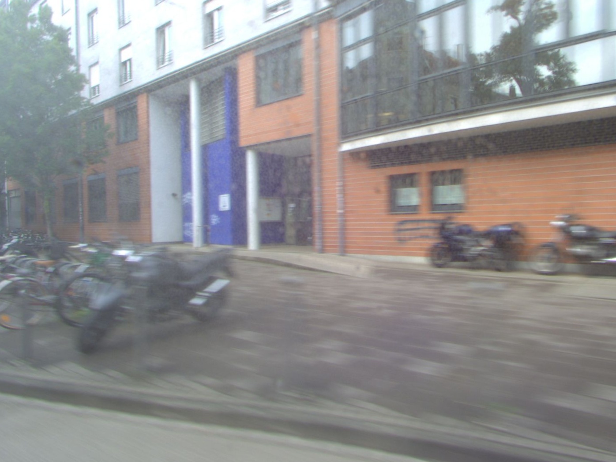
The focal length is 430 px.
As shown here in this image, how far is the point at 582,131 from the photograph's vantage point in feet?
28.0

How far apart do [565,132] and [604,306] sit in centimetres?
435

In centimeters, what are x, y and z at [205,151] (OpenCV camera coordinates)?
(-439, -331, 1913)

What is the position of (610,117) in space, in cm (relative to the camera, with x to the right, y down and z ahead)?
(602, -217, 813)

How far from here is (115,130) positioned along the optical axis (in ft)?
75.8

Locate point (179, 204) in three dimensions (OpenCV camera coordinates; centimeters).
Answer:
(-630, -128, 2197)

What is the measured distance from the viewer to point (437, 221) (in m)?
10.8

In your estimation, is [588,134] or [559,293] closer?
[559,293]

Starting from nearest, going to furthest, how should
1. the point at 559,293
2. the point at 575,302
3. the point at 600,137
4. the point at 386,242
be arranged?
the point at 575,302 → the point at 559,293 → the point at 600,137 → the point at 386,242

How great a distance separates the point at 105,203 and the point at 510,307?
2295 cm

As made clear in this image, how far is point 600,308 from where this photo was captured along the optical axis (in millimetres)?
5769

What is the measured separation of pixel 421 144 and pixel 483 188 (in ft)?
6.92

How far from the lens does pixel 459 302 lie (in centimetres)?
654

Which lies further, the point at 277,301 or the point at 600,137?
the point at 600,137

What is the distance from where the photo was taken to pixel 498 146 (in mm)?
9694

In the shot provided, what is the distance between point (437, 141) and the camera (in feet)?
35.6

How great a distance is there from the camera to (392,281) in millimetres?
8720

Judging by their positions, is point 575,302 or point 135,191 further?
point 135,191

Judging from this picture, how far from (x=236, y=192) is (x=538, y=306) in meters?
13.1

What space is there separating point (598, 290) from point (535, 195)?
2.86 metres

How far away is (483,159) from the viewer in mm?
9965

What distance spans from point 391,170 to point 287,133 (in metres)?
4.30

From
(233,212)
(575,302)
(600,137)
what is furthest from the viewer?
(233,212)
